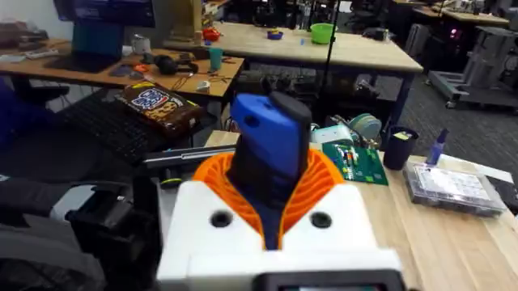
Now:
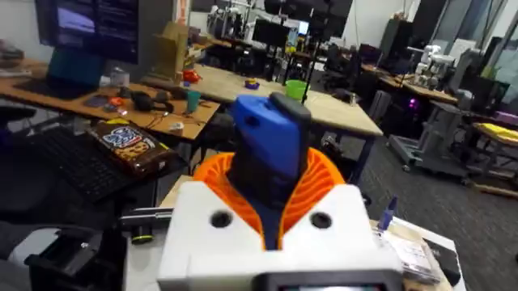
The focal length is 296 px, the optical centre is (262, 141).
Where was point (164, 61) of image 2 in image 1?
[182, 22]
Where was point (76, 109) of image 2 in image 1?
[104, 80]
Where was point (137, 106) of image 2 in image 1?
[161, 70]
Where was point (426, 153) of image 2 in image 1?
[472, 86]
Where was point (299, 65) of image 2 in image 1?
[324, 5]
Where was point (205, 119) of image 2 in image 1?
[230, 75]
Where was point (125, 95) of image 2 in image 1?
[149, 61]
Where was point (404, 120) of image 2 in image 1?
[445, 53]
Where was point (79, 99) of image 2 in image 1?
[105, 70]
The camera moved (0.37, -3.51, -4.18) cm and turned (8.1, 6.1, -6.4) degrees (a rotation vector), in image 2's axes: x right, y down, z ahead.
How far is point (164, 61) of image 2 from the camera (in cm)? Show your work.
Same point in image 1: (182, 22)
Lens distortion: small
With the camera's turn undone = (182, 22) rotated by (-8.1, -6.1, 6.4) degrees = (163, 56)
Shift in y = 56 - 61 = -5 px, too small to triangulate
Estimated depth ≈ 233.8 cm
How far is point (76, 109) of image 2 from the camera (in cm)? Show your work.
Same point in image 1: (104, 80)
Lens distortion: small
With the camera's turn undone = (104, 80) rotated by (-8.1, -6.1, 6.4) degrees = (71, 101)
Shift in y = 101 - 109 = -8 px, too small to triangulate
Estimated depth ≈ 147.7 cm
